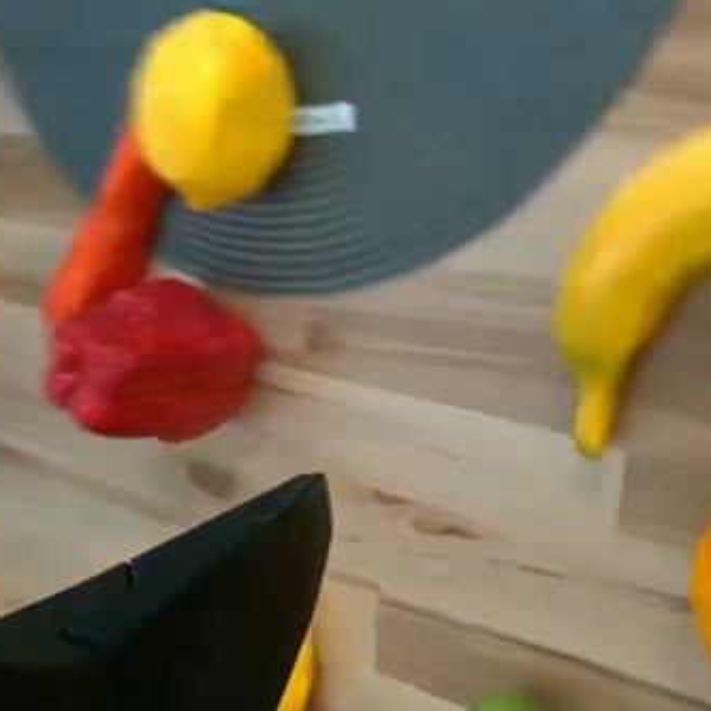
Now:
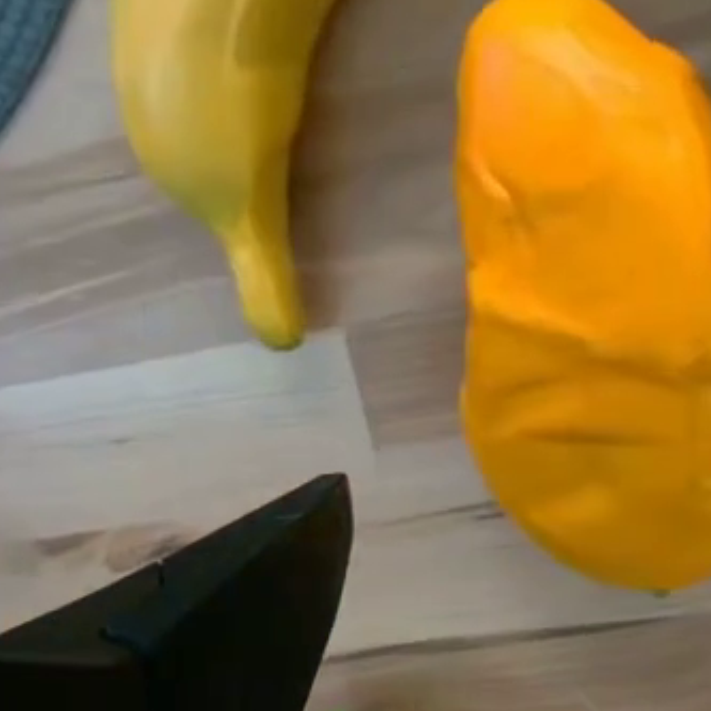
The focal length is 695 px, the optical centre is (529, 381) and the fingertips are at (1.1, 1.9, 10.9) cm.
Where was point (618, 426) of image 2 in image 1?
out of view
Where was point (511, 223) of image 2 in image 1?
out of view
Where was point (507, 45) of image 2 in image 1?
out of view
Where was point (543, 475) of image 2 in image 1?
out of view
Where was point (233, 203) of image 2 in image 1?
[599, 372]
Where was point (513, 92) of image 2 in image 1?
out of view
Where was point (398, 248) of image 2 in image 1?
[682, 418]
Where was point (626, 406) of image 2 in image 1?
out of view
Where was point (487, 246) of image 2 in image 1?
out of view
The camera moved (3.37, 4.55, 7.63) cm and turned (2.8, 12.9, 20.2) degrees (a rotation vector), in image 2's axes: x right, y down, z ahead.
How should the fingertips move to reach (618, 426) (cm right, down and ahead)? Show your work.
In image 1: out of view, so can't triangulate
Estimated depth ≈ 12.1 cm
Right of the camera = (x - centre x) × depth / focal length = (618 - 529) × 12.1 / 695 = 1.5 cm
Down from the camera = (y - centre y) × depth / focal length = (426 - 381) × 12.1 / 695 = 0.8 cm
From the fingertips = (right, down, depth) - fingertips = (1.5, 0.8, 12.1) - (1.1, 1.9, 10.9) = (0.4, -1.1, 1.2) cm
Would closing now pinch that exact spot? maybe
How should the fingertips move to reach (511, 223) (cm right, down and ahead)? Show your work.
In image 1: out of view, so can't triangulate
Estimated depth ≈ 11.6 cm
Right of the camera = (x - centre x) × depth / focal length = (511 - 529) × 11.6 / 695 = -0.3 cm
Down from the camera = (y - centre y) × depth / focal length = (223 - 381) × 11.6 / 695 = -2.6 cm
From the fingertips = (right, down, depth) - fingertips = (-0.3, -2.6, 11.6) - (1.1, 1.9, 10.9) = (-1.4, -4.5, 0.7) cm
Would closing now pinch that exact spot? no
